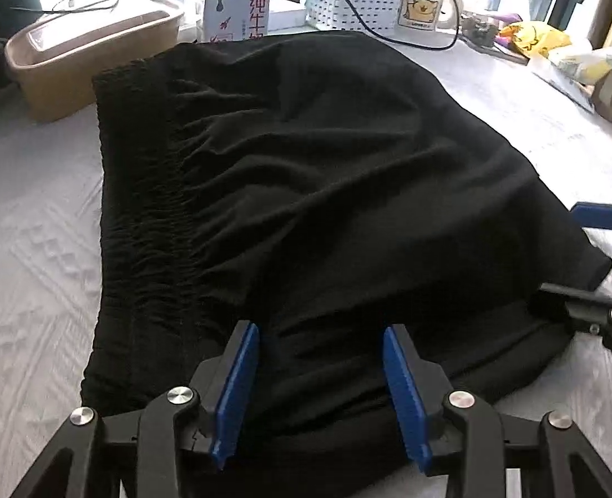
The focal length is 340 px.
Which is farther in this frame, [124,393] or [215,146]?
[215,146]

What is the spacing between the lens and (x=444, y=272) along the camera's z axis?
14.1 centimetres

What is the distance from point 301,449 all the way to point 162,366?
60 millimetres

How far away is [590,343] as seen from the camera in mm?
134

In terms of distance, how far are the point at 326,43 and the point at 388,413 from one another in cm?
24.6

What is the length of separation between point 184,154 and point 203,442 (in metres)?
0.150

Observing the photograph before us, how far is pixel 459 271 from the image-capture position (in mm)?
143

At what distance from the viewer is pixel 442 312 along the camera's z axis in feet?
0.462

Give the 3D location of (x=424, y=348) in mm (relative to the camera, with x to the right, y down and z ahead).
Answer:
(50, 43, 134)

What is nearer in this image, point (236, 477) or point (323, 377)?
point (236, 477)

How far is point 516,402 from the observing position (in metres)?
0.118

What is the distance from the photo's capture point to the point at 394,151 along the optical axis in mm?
181

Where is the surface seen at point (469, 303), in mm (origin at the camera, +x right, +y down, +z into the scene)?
(75, 25, 143)

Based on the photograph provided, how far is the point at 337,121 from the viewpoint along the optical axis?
200 mm

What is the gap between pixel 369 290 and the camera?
13.6 centimetres

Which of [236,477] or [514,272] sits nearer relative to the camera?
[236,477]

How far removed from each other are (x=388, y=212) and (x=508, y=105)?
25.6cm

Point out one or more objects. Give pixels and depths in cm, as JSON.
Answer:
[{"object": "milk carton", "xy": [236, 4], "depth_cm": 24.8}, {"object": "tan lidded box", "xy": [86, 45], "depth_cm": 18.3}, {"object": "black pants", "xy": [303, 190], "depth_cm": 16.5}]
